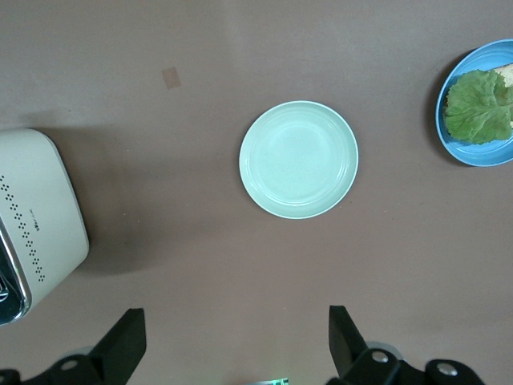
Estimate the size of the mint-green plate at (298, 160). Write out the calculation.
Actual size ≈ 19.9 cm
Edge pixels: (298, 101), (298, 218)
Size in pixels = 218 - 101 = 117 px
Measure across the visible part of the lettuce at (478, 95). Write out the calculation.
Actual size ≈ 11.3 cm
Edge pixels: (478, 70), (478, 143)
Size in pixels = 143 - 70 = 73 px
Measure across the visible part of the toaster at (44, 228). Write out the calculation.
Actual size ≈ 24.9 cm
Edge pixels: (44, 135), (44, 297)
Size in pixels = 297 - 135 = 162 px
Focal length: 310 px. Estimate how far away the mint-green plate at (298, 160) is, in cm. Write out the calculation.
Distance = focal length * actual size / size in pixels = 310 * 19.9 / 117 = 52.7 cm
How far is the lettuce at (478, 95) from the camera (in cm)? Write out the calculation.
Distance = focal length * actual size / size in pixels = 310 * 11.3 / 73 = 48.0 cm
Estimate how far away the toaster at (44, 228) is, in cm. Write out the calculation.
Distance = focal length * actual size / size in pixels = 310 * 24.9 / 162 = 47.6 cm
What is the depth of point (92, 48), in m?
0.48
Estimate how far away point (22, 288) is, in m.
0.40
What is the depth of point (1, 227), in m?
0.38
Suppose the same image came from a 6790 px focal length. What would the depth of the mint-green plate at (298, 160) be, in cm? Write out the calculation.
Distance = focal length * actual size / size in pixels = 6790 * 19.9 / 117 = 1154.9 cm
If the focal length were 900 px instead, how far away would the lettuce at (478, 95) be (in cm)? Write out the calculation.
Distance = focal length * actual size / size in pixels = 900 * 11.3 / 73 = 139.3 cm
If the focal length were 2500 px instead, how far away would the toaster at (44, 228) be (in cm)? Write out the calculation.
Distance = focal length * actual size / size in pixels = 2500 * 24.9 / 162 = 384.3 cm
